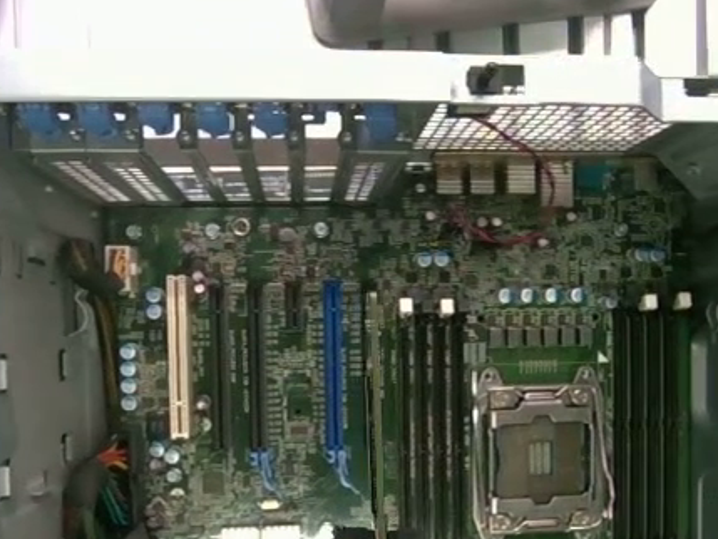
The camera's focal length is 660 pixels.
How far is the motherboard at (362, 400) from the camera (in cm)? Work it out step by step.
True size: about 31.8 cm
Edge pixels: (123, 400), (687, 400)
Size in pixels = 687 - 123 = 564 px
Depth = focal length * true size / size in pixels = 660 * 31.8 / 564 = 37.2 cm
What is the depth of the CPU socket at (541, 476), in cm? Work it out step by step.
True size: about 8.3 cm
Edge pixels: (540, 386), (542, 532)
Size in pixels = sqrt((542 - 540)^2 + (532 - 386)^2) = 146 px
Depth = focal length * true size / size in pixels = 660 * 8.3 / 146 = 37.5 cm
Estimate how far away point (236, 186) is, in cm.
31.8
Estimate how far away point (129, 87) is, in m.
0.21
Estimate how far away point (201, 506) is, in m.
0.36
